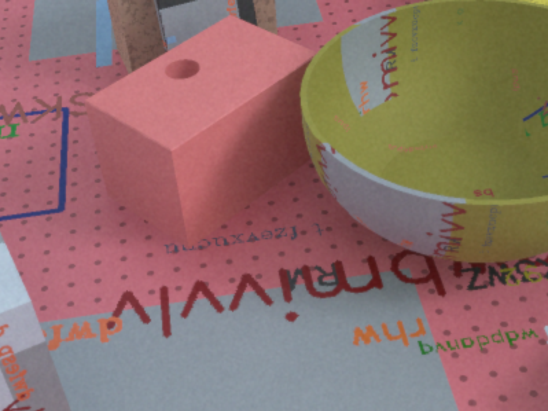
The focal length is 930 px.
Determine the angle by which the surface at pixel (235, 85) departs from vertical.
90 deg
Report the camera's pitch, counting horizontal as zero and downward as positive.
41 deg
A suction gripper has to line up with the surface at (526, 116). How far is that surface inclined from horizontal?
41 deg
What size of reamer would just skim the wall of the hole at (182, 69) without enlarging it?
1.4 cm
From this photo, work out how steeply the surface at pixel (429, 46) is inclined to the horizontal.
76 deg
